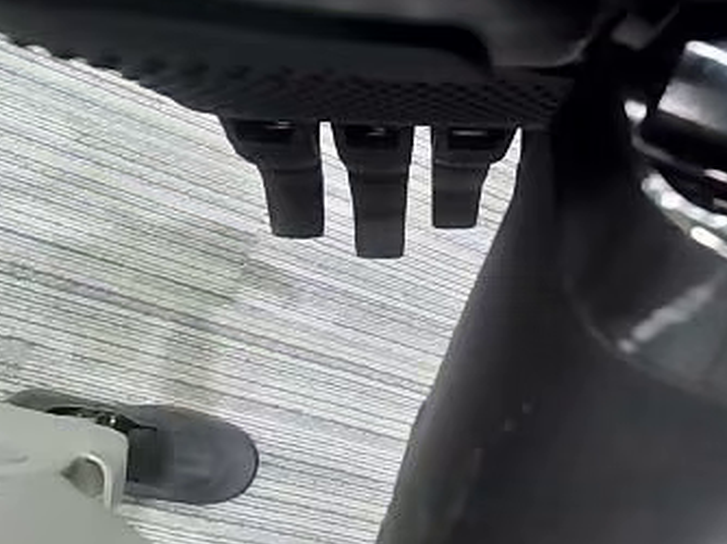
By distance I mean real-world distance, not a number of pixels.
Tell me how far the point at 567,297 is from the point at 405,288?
0.549 m

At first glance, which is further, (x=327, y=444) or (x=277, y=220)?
(x=327, y=444)

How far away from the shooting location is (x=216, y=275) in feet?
1.864

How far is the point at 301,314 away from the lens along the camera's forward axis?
1.923 ft

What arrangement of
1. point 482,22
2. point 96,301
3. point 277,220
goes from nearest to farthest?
point 482,22, point 277,220, point 96,301

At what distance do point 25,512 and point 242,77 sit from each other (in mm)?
169

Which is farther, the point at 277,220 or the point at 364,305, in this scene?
the point at 364,305

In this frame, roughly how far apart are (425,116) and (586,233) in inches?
1.12

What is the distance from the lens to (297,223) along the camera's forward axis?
166 mm

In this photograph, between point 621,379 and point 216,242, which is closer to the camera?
point 621,379

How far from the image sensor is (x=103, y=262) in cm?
54.5

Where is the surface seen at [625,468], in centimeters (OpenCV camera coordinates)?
(2.8, 2.1, 6.8)

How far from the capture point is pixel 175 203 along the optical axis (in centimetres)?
56.3

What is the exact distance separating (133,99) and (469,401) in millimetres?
540

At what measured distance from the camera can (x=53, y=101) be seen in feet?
1.790

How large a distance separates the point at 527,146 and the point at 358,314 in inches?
20.70

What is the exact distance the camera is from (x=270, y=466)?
0.569 meters

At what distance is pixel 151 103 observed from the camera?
1.851 feet

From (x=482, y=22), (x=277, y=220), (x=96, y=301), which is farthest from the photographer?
(x=96, y=301)

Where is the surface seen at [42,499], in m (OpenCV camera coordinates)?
(-0.096, 0.069, 0.219)

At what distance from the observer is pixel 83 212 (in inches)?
21.40

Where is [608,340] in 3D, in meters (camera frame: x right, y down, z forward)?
(0.024, 0.007, 0.063)

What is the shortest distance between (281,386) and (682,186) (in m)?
0.535
